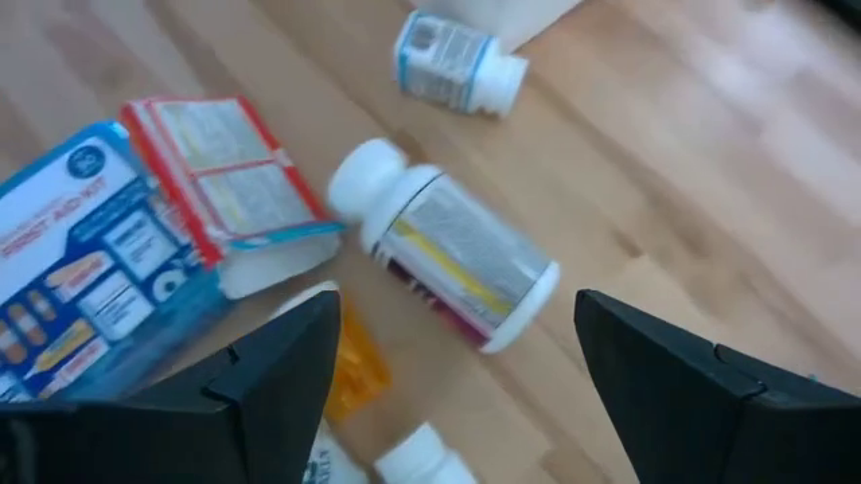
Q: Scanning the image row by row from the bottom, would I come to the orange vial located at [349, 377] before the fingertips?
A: Yes.
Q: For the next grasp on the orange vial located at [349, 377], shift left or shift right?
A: That's left.
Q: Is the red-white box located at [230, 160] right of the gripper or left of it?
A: Should be left.
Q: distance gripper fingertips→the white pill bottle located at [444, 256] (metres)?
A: I estimate 0.116 metres.
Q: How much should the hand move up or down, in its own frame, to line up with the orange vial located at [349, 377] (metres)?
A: The up/down offset of the orange vial located at [349, 377] from the tool axis, in gripper coordinates, is 0.099 metres down.
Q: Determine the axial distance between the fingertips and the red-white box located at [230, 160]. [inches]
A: Estimated 6.3 inches.
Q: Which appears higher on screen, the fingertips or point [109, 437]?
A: The fingertips are higher in the shot.
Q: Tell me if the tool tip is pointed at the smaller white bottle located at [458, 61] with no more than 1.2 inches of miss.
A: no
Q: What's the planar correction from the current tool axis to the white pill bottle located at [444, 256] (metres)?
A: The gripper should go 0.002 metres to the left and 0.030 metres down.
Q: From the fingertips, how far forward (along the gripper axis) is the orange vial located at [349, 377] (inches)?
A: Estimated 4.1 inches.
